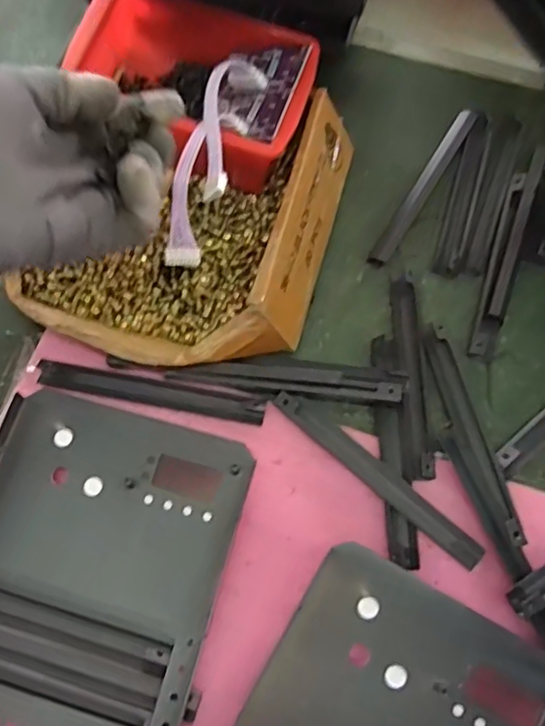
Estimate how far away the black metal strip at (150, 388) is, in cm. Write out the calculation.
Endpoints: (40, 372), (264, 412)
True size ≈ 14.7 cm
Size in pixels = √((264 - 40)² + (412 - 372)²) = 228 px
Focal length ≈ 610 px
Distance from the camera = focal length × true size / size in pixels = 610 × 14.7 / 228 = 39.3 cm
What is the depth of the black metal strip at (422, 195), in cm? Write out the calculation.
Endpoints: (475, 111), (372, 263)
True size ≈ 13.3 cm
Size in pixels = √((475 - 372)² + (263 - 111)²) = 184 px
Distance from the camera = focal length × true size / size in pixels = 610 × 13.3 / 184 = 44.1 cm
